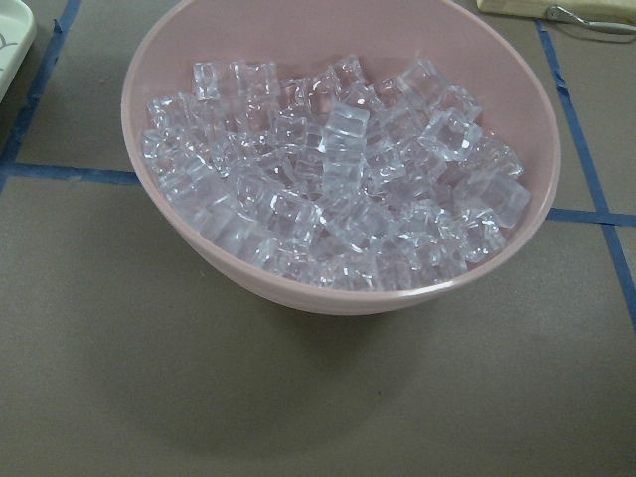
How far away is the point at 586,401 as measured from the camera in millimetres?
261

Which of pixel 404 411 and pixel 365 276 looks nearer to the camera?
pixel 365 276

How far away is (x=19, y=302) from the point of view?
250mm

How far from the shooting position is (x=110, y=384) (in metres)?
0.236

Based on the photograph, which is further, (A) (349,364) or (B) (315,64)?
(B) (315,64)

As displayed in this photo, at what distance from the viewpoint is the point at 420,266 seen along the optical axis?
0.701 ft

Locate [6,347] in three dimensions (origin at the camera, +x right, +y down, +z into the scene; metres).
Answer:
(-0.162, 0.055, 0.238)

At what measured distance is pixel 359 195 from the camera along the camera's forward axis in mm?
236

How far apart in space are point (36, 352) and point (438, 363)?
0.708 feet

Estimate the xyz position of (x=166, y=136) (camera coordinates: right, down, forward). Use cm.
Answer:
(-7.2, -4.9, 21.8)

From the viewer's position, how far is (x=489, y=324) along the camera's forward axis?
0.277 m

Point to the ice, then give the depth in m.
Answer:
(338, 189), 0.236 m

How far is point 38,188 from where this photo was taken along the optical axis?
284mm

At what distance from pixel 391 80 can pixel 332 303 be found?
0.580 ft

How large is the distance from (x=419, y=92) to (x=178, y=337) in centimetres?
20.2

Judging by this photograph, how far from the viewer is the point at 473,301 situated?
0.283m

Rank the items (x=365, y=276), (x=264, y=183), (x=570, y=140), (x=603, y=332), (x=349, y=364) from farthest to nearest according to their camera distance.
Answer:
(x=570, y=140), (x=603, y=332), (x=349, y=364), (x=264, y=183), (x=365, y=276)

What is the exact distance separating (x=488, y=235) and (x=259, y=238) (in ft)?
0.352
